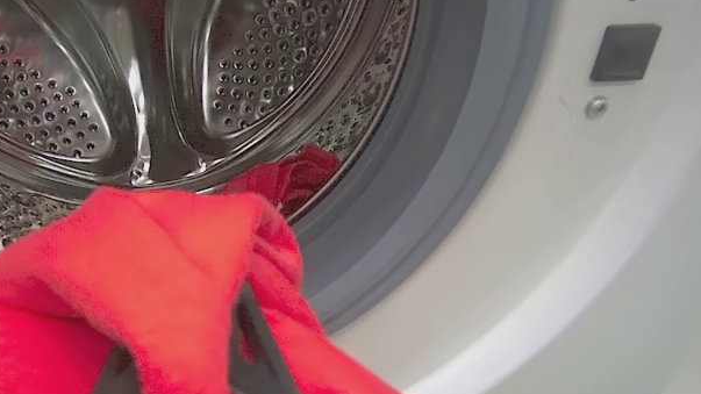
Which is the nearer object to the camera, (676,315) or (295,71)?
(676,315)

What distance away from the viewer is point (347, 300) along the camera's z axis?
267 millimetres

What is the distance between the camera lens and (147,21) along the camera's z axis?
490mm

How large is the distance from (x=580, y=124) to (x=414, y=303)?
10.1 centimetres

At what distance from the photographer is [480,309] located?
0.287 m

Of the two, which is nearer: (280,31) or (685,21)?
(685,21)

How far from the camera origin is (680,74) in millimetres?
245

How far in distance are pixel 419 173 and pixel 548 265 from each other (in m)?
0.080

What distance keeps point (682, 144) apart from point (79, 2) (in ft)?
1.428

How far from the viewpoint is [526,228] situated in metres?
0.271

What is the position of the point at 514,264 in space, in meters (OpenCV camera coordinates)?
(0.072, 0.032, 0.280)

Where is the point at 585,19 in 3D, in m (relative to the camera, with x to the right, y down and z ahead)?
(0.080, -0.062, 0.227)

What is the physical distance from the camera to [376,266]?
260mm

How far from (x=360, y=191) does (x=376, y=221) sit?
0.017m

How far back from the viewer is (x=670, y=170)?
26.0 centimetres

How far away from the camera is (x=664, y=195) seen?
0.863 ft
